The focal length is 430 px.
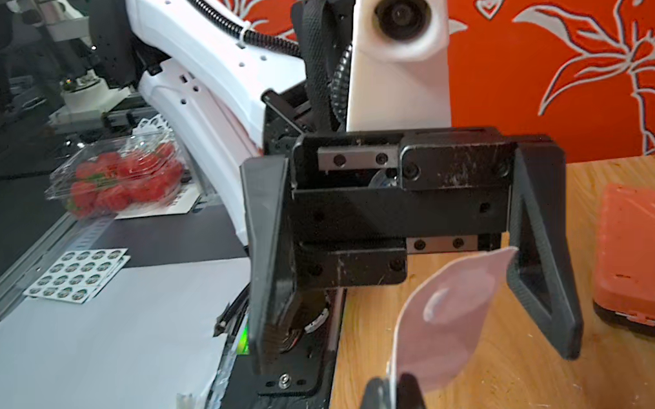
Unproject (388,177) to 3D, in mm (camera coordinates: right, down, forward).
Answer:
(31, -13, 209)

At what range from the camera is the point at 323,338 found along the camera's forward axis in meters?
0.545

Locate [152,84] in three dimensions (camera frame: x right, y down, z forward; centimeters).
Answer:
(-18.0, -12.1, 48.3)

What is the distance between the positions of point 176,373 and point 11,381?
0.721 feet

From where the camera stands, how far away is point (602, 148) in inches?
28.63

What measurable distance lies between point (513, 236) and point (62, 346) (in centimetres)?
65.2

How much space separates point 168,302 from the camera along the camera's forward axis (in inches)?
26.39

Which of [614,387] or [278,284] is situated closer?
[278,284]

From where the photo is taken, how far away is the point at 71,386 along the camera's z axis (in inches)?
23.64

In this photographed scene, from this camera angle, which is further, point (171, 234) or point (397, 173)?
point (171, 234)

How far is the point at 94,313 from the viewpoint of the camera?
69.2 cm

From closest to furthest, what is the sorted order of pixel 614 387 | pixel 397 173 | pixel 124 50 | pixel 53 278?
1. pixel 397 173
2. pixel 614 387
3. pixel 124 50
4. pixel 53 278

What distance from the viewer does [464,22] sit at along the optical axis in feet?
2.128

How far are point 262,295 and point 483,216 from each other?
0.377 ft

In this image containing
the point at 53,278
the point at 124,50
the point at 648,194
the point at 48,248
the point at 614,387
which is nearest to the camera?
the point at 614,387

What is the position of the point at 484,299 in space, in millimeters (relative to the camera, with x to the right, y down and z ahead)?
(46, 25, 123)

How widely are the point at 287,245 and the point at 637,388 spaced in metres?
0.429

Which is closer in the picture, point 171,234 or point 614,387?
point 614,387

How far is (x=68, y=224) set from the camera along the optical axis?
3.003 feet

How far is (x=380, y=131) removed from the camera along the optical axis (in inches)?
8.14

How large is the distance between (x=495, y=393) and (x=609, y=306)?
0.496ft

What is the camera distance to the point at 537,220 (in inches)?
6.42

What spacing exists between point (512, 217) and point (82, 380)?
583 millimetres
